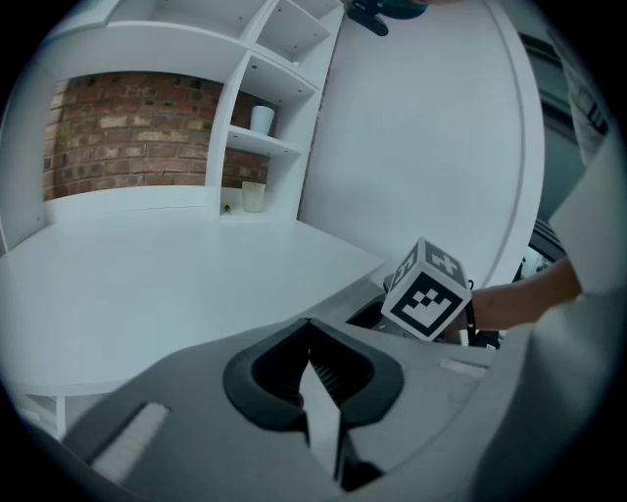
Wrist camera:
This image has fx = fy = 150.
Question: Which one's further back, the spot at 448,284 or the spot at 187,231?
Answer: The spot at 187,231.

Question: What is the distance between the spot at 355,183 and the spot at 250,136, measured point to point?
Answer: 56cm.

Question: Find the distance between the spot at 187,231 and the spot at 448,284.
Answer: 43cm.

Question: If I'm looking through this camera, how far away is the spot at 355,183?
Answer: 73cm.

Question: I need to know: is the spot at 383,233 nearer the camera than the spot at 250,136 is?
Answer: No.

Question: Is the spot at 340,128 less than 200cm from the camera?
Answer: Yes.

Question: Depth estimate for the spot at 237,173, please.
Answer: 62cm.

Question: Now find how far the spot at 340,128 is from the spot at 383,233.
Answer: 65cm.

